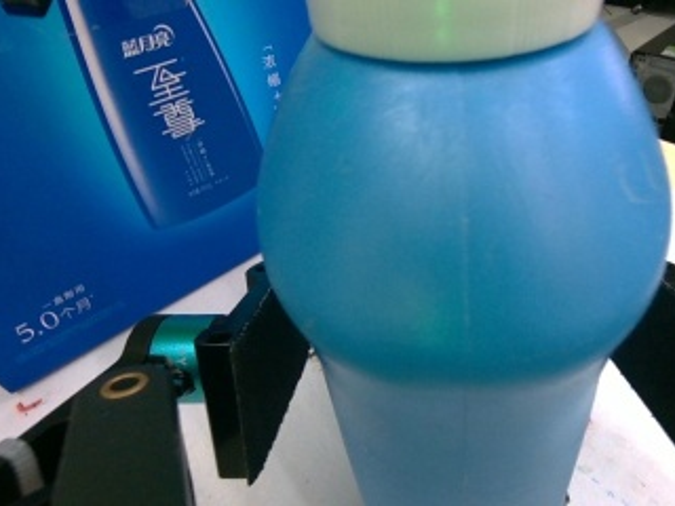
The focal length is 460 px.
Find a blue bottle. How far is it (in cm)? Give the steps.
Pixel: (167, 100)
Edge pixels: (103, 120), (226, 69)
Apparent size = √((226 − 103)² + (120 − 69)²) = 133 px
Actual size ≈ 5.6 cm
Distance = focal length × actual size / apparent size = 460 × 5.6 / 133 = 19.4 cm
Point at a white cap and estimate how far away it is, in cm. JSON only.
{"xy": [403, 30], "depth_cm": 4.8}
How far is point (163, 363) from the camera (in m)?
0.077
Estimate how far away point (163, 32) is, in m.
0.186
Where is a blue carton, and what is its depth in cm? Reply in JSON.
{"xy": [121, 89], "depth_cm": 18.6}
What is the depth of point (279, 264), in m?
0.062
